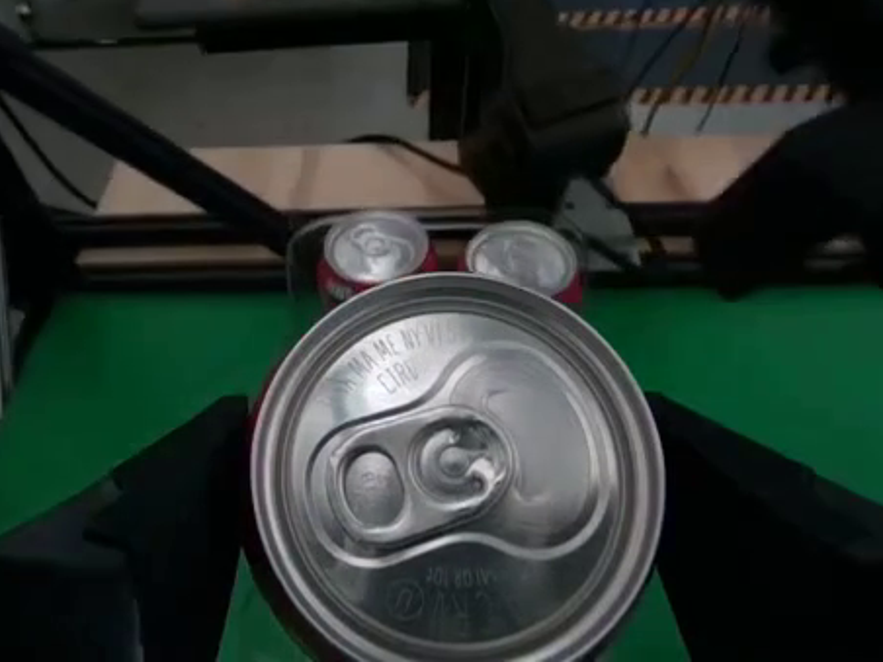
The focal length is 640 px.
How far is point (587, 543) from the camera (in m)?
0.085
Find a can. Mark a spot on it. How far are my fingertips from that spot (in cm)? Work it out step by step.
Where the fingertips would meet: at (428, 424), depth ≈ 10.9 cm
Can: at (456, 455), depth ≈ 8.9 cm
Ahead = object depth − fingertip depth = 8.9 − 10.9 = -2.0 cm
Right of the fingertips ≈ 0.2 cm
Down from the fingertips ≈ 0.1 cm
Total distance = √(ahead² + right² + down²) = √((-2.0)² + 0.2² + 0.1²) = 2.0 cm
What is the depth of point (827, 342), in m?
0.443
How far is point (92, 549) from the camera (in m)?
0.059
